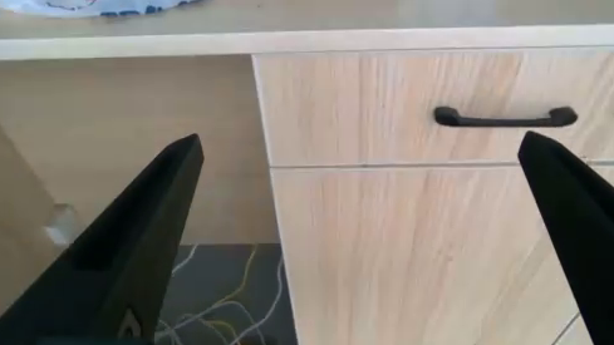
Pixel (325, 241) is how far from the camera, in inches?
That's 20.9 inches.
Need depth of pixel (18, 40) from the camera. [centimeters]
33.9 centimeters, roughly.
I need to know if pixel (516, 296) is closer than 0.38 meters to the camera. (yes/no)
no
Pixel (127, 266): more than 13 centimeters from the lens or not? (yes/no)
no
